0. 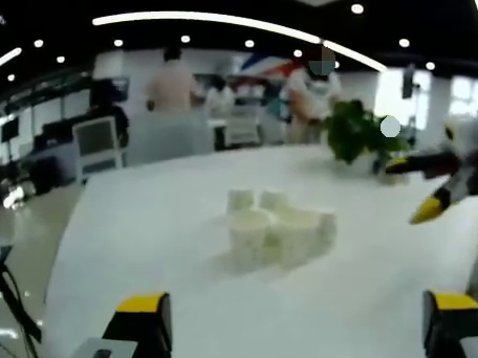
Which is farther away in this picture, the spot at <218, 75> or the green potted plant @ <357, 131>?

The spot at <218, 75> is more distant.

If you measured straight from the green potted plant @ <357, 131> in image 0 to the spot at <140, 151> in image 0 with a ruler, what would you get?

100 centimeters

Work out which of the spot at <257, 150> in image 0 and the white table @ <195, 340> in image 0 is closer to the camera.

The white table @ <195, 340> in image 0 is nearer the lens.

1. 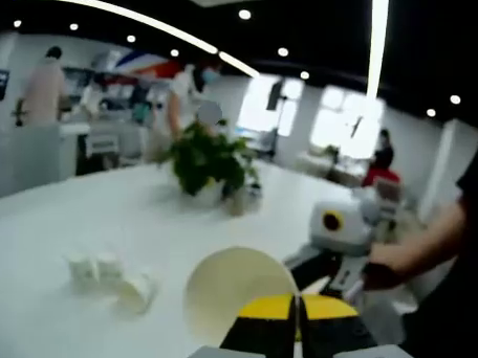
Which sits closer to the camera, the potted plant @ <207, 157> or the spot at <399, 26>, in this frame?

The potted plant @ <207, 157>.

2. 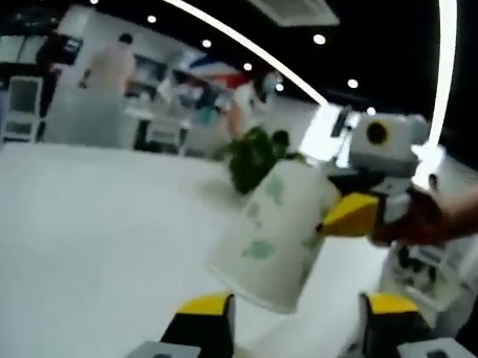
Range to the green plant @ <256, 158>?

Roughly 77 centimeters.

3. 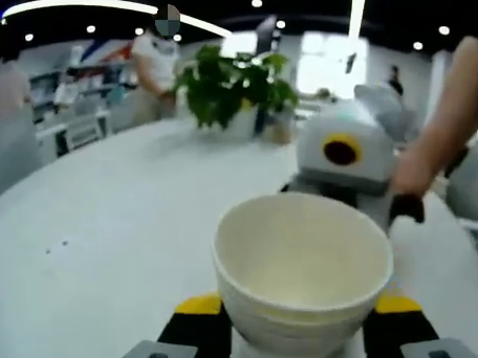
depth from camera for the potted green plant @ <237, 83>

I'd estimate 56 centimeters.

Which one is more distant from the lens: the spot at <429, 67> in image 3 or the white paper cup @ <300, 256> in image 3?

Looks like the spot at <429, 67> in image 3.

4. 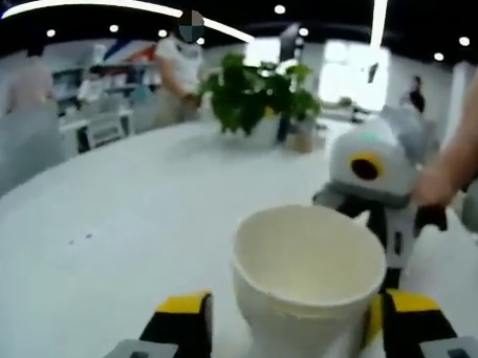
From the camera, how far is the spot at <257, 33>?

Approximately 532 centimeters.

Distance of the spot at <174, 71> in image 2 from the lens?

476 centimeters, roughly.

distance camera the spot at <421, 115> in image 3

Approximately 405 centimeters.

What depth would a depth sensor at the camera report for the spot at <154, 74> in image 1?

Close to 510 centimeters.

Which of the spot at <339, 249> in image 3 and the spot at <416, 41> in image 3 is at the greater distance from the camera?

Looks like the spot at <416, 41> in image 3.

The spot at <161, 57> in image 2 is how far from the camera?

Its depth is about 442 centimeters.

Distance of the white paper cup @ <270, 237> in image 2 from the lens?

Roughly 11 centimeters from the viewpoint.

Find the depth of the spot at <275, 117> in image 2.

702 centimeters.

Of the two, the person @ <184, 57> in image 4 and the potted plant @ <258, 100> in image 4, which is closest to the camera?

The potted plant is closer.

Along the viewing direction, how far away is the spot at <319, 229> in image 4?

It's roughly 10 centimeters from the lens.

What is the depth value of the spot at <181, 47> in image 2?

Close to 466 centimeters.

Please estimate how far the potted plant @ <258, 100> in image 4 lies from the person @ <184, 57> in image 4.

Approximately 98 centimeters.

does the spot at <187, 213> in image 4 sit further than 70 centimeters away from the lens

No

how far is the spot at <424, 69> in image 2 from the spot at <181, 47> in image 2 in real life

About 508 centimeters, straight-line.

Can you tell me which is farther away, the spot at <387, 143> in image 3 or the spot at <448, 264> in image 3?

the spot at <448, 264> in image 3

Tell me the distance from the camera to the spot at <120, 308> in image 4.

It's roughly 17 centimeters from the lens.

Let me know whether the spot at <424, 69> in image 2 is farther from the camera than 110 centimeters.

Yes

